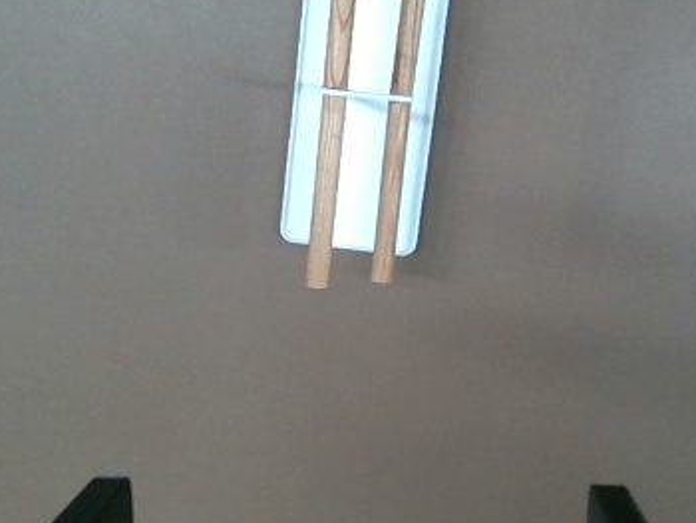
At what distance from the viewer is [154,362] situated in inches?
25.00

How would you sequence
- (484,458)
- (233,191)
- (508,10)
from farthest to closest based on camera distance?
(484,458) > (233,191) > (508,10)

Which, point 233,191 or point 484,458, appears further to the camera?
point 484,458

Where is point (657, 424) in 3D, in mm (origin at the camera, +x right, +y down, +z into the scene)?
(257, 136, 626)

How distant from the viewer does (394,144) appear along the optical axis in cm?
49.8

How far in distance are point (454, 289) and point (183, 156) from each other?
0.23 meters

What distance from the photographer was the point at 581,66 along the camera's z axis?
1.858 feet

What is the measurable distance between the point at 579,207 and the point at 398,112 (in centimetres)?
18.7

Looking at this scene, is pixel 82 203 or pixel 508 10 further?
pixel 82 203

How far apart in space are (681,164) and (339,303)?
0.29m

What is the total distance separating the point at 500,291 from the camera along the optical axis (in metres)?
0.61

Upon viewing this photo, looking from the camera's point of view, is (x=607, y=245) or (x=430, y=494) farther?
(x=430, y=494)

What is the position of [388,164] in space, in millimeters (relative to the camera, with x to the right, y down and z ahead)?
(27, -64, 507)

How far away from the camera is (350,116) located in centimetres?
54.6

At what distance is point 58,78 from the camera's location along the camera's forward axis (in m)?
0.59

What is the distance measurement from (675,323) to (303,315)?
30.0 centimetres

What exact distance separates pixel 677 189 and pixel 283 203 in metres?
0.31

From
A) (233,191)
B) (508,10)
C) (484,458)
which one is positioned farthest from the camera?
(484,458)

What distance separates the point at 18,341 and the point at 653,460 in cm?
52.8

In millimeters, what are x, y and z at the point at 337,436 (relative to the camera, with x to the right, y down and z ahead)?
(-8, 144, 642)

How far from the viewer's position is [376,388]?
0.63 metres

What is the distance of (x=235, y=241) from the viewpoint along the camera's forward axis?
0.61 meters

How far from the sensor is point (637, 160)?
1.901 ft
